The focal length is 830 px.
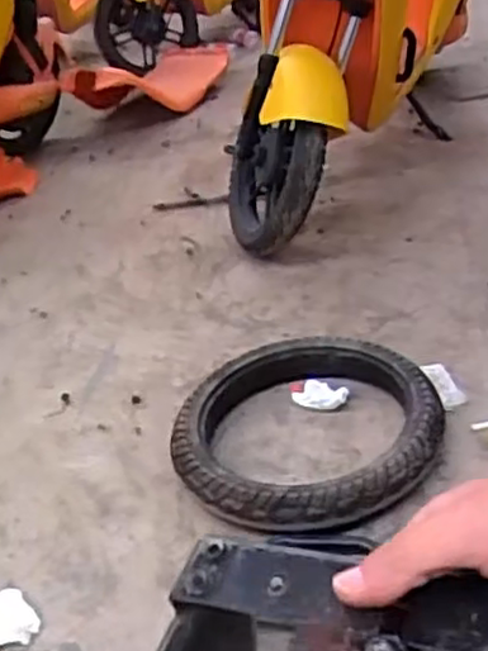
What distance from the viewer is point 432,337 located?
132.8 cm

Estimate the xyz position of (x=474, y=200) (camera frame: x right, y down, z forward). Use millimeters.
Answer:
(487, -263, 1717)

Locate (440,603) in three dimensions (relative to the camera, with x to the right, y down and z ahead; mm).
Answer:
(75, 105, 326)

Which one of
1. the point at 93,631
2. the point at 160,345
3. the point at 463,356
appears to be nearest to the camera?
the point at 93,631

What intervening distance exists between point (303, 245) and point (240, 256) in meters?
0.13

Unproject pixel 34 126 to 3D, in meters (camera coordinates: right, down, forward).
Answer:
(-0.606, -0.578, 2.384)

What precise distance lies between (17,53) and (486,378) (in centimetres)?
151.9

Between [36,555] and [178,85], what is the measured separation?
182.0 cm

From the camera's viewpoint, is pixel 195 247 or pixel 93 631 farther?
pixel 195 247

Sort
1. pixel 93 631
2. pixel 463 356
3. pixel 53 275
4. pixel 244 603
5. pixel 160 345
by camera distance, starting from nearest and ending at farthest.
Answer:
pixel 244 603, pixel 93 631, pixel 463 356, pixel 160 345, pixel 53 275

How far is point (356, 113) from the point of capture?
1.70 m

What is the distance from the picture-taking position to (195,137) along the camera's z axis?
2302 millimetres

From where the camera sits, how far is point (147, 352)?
1.40 meters

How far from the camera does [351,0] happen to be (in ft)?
5.08

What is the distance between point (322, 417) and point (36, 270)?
80.1cm

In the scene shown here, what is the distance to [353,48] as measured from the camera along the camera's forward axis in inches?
60.05

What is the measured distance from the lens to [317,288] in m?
1.51

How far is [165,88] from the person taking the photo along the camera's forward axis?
2497 millimetres

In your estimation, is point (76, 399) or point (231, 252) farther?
point (231, 252)

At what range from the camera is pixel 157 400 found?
1.30 metres

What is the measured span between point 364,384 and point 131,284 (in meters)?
0.58

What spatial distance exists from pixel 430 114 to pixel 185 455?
4.906 ft

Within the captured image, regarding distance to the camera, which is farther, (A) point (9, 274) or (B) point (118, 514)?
(A) point (9, 274)
